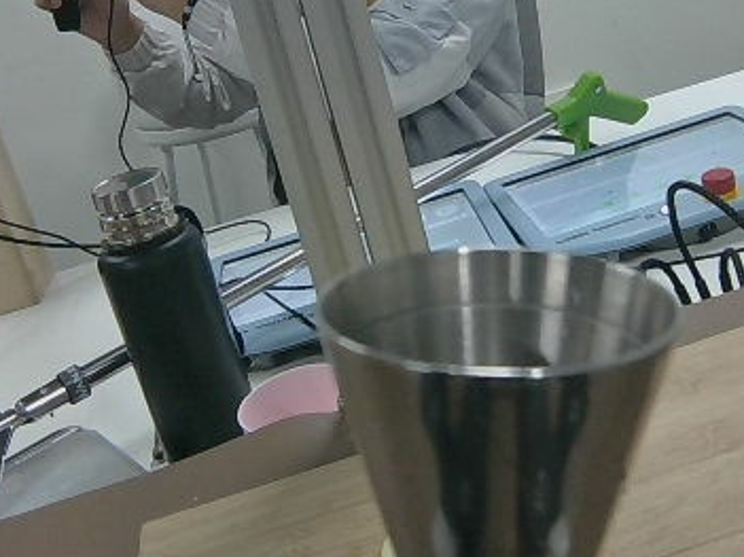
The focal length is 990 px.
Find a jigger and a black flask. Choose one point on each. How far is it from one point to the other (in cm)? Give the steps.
Jigger: at (499, 371), depth ≈ 11.2 cm
Black flask: at (189, 361), depth ≈ 65.8 cm
Difference across the image ≈ 20.1 cm
Depth difference = 65.8 − 11.2 = 54.6 cm
Distance = √(difference across the image² + depth difference²) = √(20.1² + 54.6²) = 58.2 cm
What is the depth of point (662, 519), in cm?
38.8
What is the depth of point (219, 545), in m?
0.44
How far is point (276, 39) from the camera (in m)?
0.46
